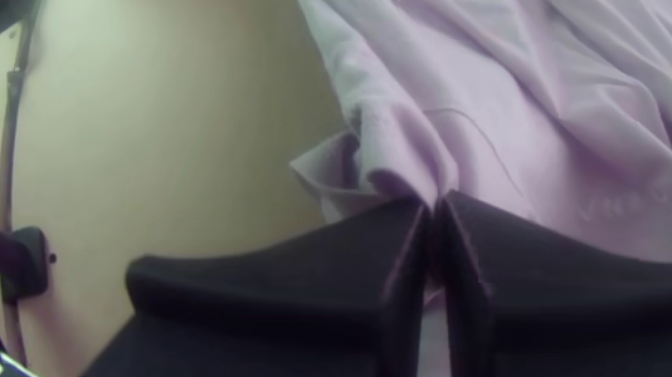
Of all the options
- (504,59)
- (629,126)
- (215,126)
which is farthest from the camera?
(215,126)

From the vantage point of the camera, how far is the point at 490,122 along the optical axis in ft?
0.657

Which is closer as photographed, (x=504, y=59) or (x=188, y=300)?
(x=188, y=300)

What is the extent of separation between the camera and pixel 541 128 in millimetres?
203

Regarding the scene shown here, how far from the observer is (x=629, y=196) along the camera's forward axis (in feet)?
0.611

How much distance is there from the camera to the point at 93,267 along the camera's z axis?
0.778 feet

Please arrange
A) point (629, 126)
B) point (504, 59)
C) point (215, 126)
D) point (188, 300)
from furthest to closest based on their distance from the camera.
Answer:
1. point (215, 126)
2. point (504, 59)
3. point (629, 126)
4. point (188, 300)

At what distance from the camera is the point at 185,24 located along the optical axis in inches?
11.78

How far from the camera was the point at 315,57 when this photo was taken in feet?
0.897

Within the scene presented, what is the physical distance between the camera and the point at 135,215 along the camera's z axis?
0.810 ft

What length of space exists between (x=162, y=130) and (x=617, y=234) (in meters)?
0.272

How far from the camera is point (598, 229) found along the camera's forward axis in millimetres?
189

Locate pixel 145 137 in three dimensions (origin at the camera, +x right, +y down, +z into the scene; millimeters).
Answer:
(-127, -26, 266)

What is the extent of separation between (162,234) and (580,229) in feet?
0.743

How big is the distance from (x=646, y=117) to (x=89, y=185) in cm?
34.3

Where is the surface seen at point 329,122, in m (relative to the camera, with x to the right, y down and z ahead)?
(-0.004, -0.039, 0.254)

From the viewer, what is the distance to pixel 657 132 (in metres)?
0.186

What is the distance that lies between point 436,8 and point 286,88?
0.106 meters

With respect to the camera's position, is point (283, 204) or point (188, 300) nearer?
point (188, 300)

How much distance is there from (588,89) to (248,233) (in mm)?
202

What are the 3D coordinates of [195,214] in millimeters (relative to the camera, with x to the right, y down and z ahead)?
(-82, 18, 242)

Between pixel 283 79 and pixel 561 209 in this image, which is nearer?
pixel 561 209

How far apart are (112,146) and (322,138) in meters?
0.147
